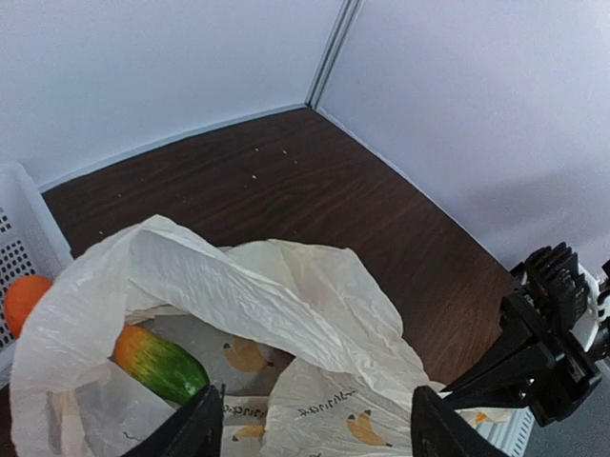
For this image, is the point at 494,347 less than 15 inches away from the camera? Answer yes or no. Yes.
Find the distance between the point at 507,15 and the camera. About 459 millimeters.
